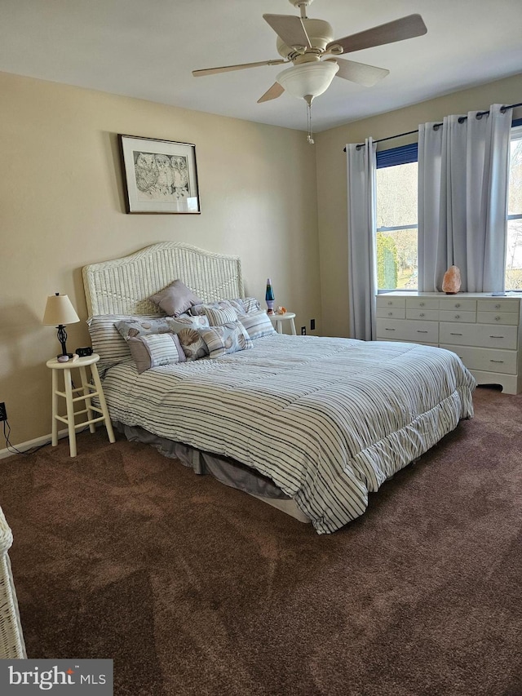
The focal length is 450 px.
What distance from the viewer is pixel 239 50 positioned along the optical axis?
2941mm

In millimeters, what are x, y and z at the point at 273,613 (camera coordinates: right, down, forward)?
(47, 986, 1679)

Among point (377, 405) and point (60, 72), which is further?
point (60, 72)

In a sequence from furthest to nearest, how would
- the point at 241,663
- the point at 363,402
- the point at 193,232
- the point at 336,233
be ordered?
the point at 336,233 → the point at 193,232 → the point at 363,402 → the point at 241,663

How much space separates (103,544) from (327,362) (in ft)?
5.66

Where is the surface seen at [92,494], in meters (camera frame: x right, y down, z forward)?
(-0.99, 0.86, 2.64)

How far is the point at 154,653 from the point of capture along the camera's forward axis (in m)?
1.53

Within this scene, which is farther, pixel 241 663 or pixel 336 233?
pixel 336 233

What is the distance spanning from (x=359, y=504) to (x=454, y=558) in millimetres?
446

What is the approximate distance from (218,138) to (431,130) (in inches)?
80.8

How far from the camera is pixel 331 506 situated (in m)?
2.10

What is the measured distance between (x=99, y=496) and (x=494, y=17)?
147 inches

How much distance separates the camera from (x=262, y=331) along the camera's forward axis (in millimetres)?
4117

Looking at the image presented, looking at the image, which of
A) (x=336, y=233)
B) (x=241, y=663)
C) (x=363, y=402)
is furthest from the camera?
(x=336, y=233)

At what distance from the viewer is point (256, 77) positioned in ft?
11.2

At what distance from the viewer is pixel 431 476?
2621mm

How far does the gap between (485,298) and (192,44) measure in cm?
301

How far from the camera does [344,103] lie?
168 inches

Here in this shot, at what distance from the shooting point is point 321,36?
2197 mm

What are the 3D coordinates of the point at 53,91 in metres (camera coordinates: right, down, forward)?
(-1.53, -1.88, 3.32)

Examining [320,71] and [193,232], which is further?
[193,232]

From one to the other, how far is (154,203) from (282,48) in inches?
77.6

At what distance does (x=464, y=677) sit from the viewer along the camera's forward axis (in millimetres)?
1386
